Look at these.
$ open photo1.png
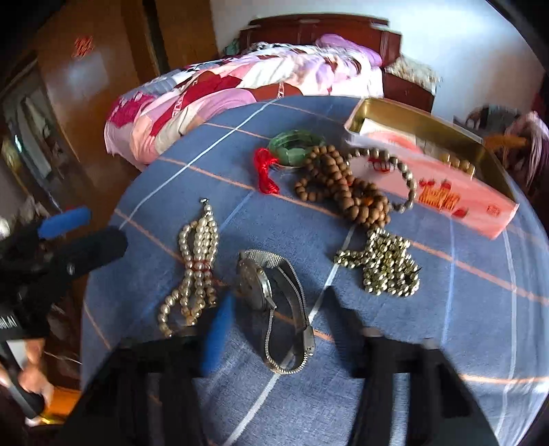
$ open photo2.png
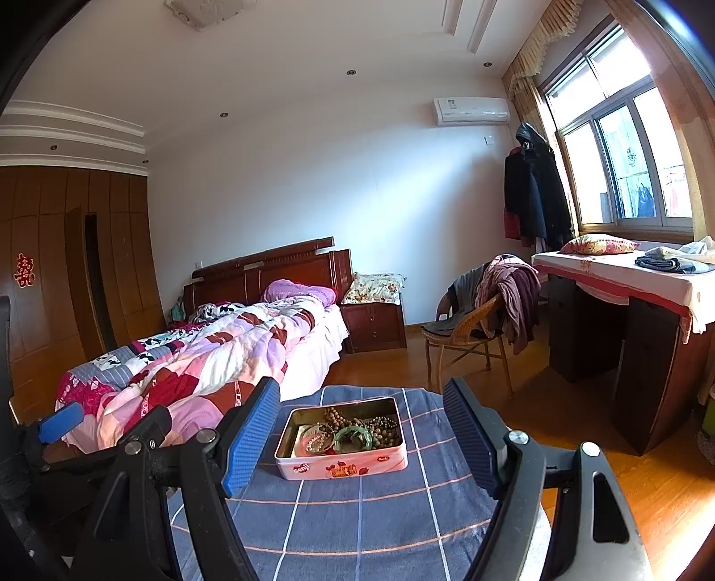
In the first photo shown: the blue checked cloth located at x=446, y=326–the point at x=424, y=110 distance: 209 cm
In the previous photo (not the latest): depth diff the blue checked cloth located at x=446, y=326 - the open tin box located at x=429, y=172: -4 cm
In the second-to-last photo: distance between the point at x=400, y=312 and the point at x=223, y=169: 20 cm
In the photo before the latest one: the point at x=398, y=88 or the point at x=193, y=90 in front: the point at x=193, y=90
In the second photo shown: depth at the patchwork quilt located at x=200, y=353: 110 cm
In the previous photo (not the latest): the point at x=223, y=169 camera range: 20 cm
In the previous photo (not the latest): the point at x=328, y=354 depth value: 10 cm
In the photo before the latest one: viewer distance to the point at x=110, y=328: 10 cm
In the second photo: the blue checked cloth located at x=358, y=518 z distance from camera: 27 cm
